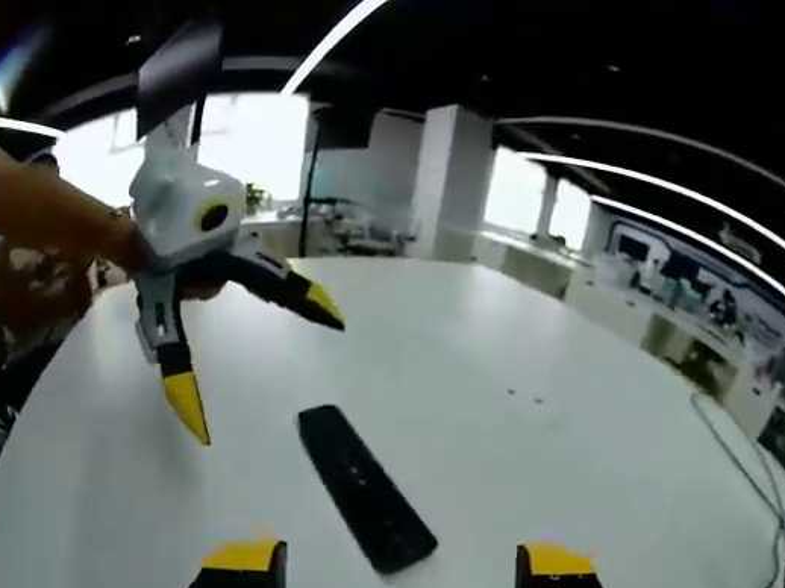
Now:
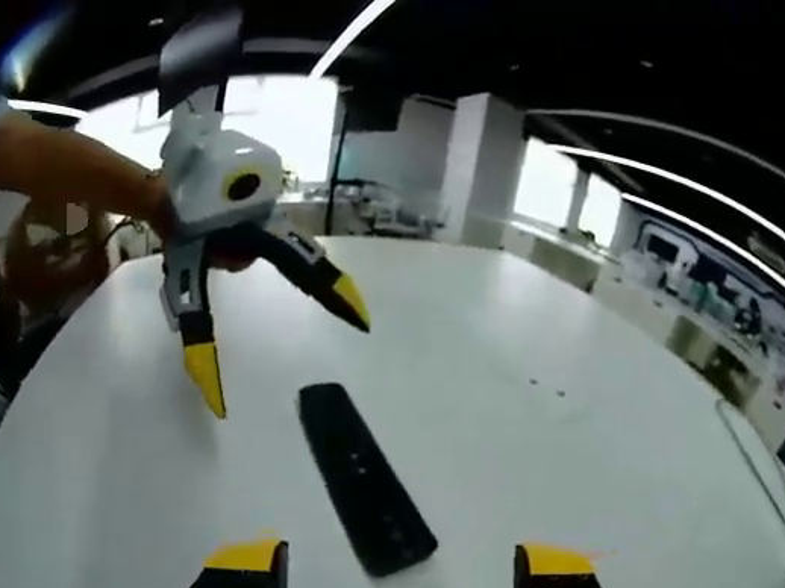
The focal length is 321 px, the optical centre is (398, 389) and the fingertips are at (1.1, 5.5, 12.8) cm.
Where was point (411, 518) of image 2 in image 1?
[411, 522]
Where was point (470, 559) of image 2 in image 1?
[468, 560]
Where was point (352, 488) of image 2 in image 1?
[353, 497]
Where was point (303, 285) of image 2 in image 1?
[276, 299]
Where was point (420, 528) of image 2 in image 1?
[420, 530]
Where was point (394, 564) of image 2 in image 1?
[397, 563]
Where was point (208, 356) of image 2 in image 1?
[188, 386]
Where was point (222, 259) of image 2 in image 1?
[194, 289]
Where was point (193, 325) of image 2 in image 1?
[170, 356]
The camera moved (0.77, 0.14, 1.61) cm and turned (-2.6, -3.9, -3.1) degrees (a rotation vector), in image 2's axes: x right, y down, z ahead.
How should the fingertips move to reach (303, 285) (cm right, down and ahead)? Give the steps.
In image 1: (276, 299)
Lens distortion: small
Corrected for the turn = (276, 299) rotated by (2.6, 3.9, 3.1) degrees = (304, 279)
Disparity in y = 279 − 285 = -6 px, too small to triangulate
Estimated depth ≈ 22.5 cm
Right of the camera ≈ -7.1 cm
Down from the camera ≈ -7.8 cm
Offset = (right, down, depth) − fingertips = (-7.1, -7.8, 22.5) − (1.1, 5.5, 12.8) = (-8.2, -13.3, 9.7) cm
Is that point where the fingertips would close? no
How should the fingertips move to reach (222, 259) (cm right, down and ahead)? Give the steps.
In image 1: (194, 289)
Lens distortion: too large to triangulate
Estimated depth ≈ 20.8 cm
Right of the camera ≈ -13.7 cm
Down from the camera ≈ -10.1 cm
Offset = (right, down, depth) − fingertips = (-13.7, -10.1, 20.8) − (1.1, 5.5, 12.8) = (-14.8, -15.6, 8.0) cm
Is that point where the fingertips would close? no
